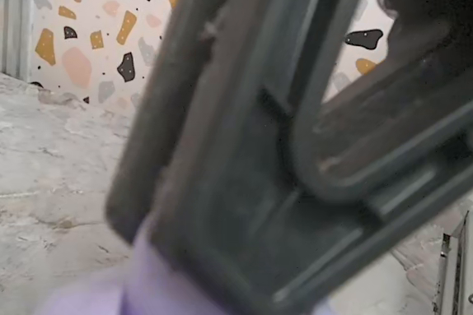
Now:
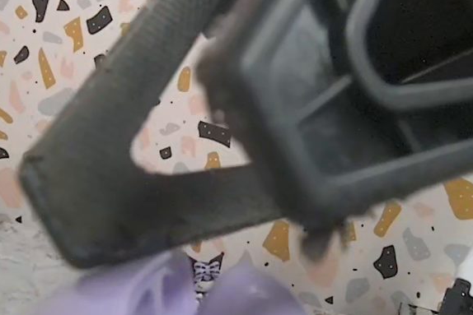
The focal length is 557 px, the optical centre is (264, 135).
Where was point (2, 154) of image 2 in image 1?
[70, 33]
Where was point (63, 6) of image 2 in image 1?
out of view
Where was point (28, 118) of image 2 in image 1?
out of view
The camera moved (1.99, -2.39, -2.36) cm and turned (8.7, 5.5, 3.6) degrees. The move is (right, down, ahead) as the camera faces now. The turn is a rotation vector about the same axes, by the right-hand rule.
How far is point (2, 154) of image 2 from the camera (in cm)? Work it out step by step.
Match in image 1: (70, 33)
Lens distortion: small, but non-square pixels can throw off triangulation
Depth by eye ≈ 88.2 cm
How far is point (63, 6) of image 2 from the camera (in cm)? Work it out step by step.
Match in image 1: out of view, so can't triangulate
Depth by eye ≈ 83.3 cm
